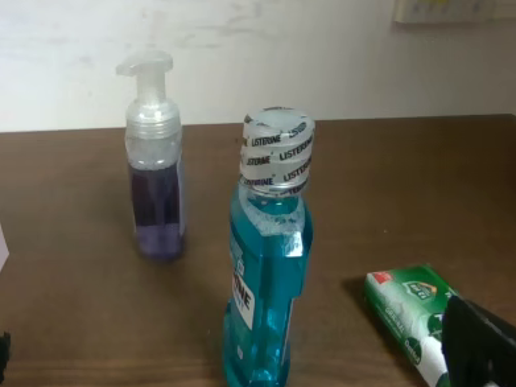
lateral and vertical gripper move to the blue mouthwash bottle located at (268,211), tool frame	right 2.9cm; down 2.3cm
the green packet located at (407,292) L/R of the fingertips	right
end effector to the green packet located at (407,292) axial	16.2cm
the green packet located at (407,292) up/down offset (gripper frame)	down 12.6cm
